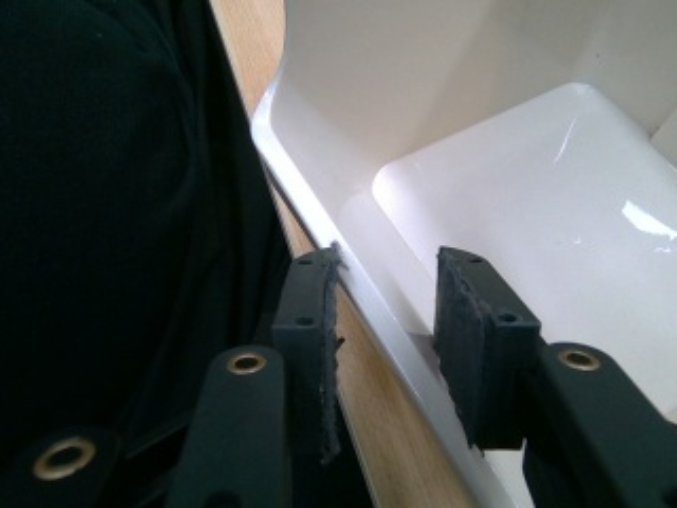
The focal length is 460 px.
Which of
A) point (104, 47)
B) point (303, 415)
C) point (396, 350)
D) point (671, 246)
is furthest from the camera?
point (104, 47)

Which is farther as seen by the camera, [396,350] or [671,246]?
[671,246]

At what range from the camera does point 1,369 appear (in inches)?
6.15

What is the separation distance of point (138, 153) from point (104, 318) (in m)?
0.07

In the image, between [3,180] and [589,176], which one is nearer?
[3,180]

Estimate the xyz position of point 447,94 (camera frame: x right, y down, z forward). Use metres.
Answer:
(0.044, -0.065, 0.185)

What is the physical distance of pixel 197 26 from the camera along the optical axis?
30.7 cm

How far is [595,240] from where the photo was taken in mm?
181

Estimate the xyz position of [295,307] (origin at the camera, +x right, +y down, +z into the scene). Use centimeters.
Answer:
(-0.7, 0.9, 7.8)

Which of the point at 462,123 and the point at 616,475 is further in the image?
the point at 462,123

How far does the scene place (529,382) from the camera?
69 millimetres

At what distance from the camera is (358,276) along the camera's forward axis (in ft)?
0.33

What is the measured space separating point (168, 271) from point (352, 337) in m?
0.10

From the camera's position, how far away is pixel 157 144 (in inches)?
8.67

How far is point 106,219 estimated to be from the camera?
0.19 meters

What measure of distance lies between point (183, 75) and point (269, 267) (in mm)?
137

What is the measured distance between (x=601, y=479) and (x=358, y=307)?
5.7 centimetres

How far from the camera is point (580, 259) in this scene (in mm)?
178

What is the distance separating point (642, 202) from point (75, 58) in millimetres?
244

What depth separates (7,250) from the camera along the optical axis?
15.7 cm

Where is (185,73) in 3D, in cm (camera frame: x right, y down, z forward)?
(-9.6, -11.4, 29.1)

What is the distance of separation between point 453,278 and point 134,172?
16.4cm

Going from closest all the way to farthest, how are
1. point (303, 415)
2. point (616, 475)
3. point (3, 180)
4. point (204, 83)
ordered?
1. point (616, 475)
2. point (303, 415)
3. point (3, 180)
4. point (204, 83)
